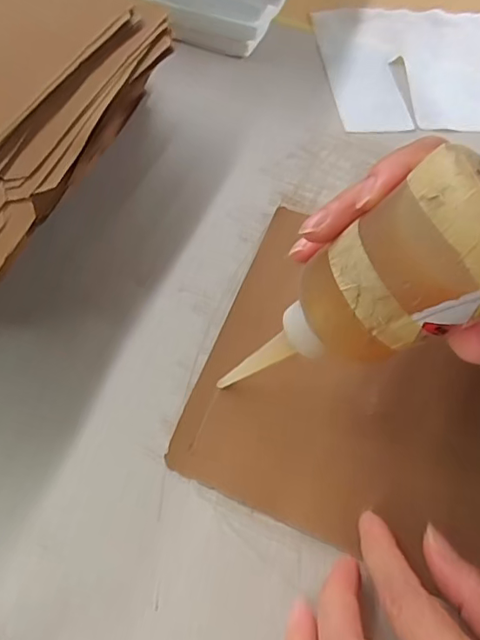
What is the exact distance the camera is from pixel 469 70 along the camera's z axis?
47.5 centimetres

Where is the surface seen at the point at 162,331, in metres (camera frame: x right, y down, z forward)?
(-0.047, 0.006, 0.327)

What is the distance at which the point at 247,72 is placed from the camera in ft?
1.473

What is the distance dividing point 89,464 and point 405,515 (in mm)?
166

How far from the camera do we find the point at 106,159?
388 millimetres

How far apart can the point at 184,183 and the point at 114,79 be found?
9.9 cm

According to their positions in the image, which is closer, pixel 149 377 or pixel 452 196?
pixel 452 196

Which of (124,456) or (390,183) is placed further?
(124,456)

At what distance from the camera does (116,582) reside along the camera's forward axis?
10.66 inches

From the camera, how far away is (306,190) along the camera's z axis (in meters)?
0.389

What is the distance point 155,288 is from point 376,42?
332 mm

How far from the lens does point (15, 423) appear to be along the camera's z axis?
297 millimetres

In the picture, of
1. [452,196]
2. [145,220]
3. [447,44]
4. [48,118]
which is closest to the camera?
[452,196]

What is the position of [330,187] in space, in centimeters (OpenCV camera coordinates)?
(6.8, -10.0, 39.1)

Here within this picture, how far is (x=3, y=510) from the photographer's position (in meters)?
0.281

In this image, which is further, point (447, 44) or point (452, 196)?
point (447, 44)

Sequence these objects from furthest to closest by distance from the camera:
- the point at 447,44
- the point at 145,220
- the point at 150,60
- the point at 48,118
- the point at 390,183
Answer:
the point at 447,44, the point at 145,220, the point at 150,60, the point at 48,118, the point at 390,183

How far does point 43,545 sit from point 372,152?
34.0cm

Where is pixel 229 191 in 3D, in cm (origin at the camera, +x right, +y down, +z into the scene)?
(-0.8, -9.5, 38.4)

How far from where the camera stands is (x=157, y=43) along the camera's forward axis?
1.046ft

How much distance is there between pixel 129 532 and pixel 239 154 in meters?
0.268

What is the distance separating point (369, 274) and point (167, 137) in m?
0.252

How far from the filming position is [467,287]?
0.645 feet
